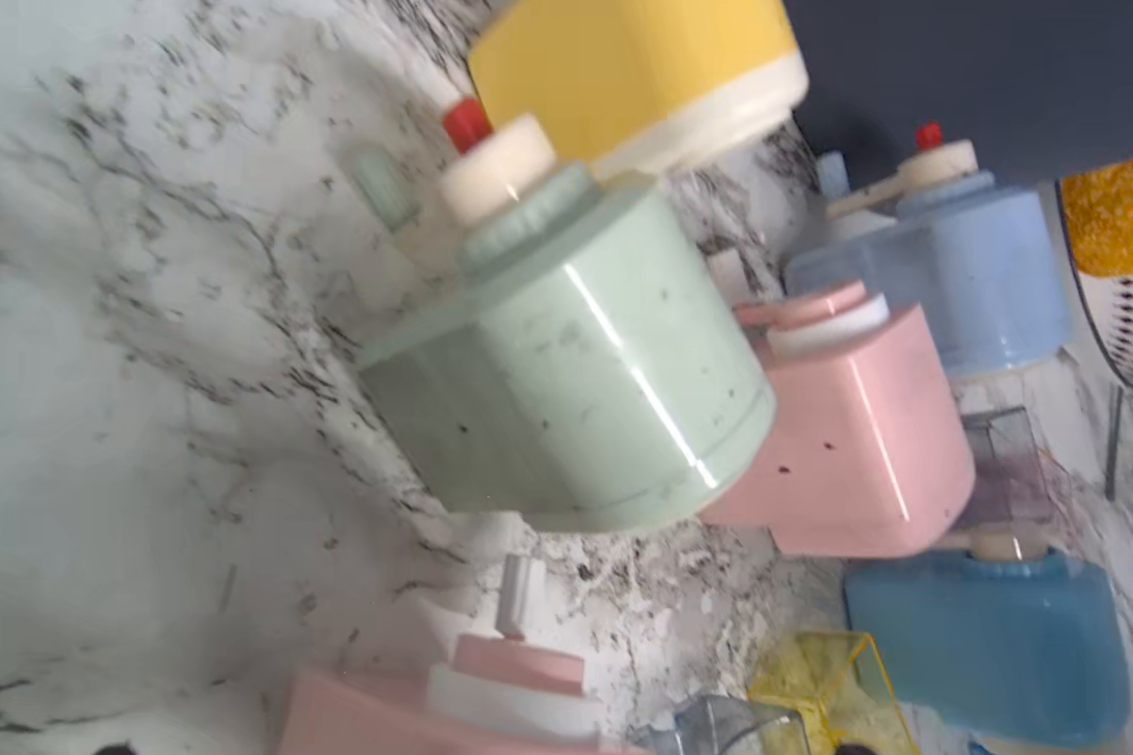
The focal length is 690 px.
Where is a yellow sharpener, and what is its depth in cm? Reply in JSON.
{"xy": [645, 48], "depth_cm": 17.2}
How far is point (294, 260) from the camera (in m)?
0.179
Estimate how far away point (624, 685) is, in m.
0.226
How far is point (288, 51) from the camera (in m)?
0.184
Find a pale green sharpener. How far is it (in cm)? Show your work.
Location: (568, 392)
Edges: (441, 183), (664, 523)
Apparent span = √((664 - 441)² + (523 - 183)²) = 407 px
Actual span ≈ 7.8 cm
Distance from the camera = focal length · actual span / apparent span = 690 · 7.8 / 407 = 13.2 cm
